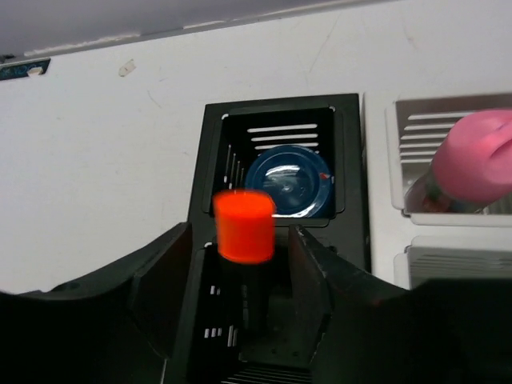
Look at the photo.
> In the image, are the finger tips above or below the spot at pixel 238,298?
above
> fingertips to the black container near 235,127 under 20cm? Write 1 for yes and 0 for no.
1
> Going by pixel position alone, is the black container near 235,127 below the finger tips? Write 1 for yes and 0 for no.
0
